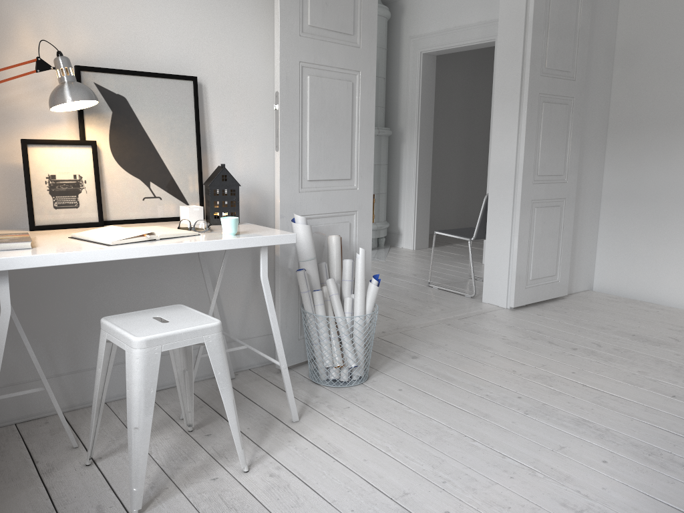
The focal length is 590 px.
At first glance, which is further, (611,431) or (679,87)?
(679,87)

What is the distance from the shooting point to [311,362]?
10.1 ft

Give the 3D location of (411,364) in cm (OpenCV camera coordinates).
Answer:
(36, 57, 307)

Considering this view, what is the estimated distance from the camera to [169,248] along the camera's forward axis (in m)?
1.93

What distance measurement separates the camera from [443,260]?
6086 mm

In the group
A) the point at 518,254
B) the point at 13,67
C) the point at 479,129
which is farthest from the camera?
the point at 479,129

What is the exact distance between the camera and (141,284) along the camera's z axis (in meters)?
2.59

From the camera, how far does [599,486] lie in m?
1.97

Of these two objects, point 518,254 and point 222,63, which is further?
point 518,254

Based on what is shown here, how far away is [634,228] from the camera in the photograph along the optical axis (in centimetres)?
457

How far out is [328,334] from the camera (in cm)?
269

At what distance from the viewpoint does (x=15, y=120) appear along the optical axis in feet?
7.24

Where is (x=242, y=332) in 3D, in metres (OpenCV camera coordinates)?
(-0.49, 0.39, 2.93)

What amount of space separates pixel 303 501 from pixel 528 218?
9.33ft

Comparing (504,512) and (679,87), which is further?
(679,87)

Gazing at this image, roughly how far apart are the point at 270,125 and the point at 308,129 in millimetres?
187

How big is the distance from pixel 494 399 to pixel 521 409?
0.46 ft

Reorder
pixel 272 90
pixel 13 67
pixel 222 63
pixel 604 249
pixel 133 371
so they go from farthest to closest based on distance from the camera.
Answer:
pixel 604 249, pixel 272 90, pixel 222 63, pixel 13 67, pixel 133 371

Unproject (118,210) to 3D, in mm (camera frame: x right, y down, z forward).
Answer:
(-905, -180, 2399)

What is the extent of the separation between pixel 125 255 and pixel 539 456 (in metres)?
1.60

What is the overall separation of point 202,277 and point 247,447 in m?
0.88

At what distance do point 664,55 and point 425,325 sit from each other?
8.72ft

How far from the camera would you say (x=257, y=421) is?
2403 millimetres
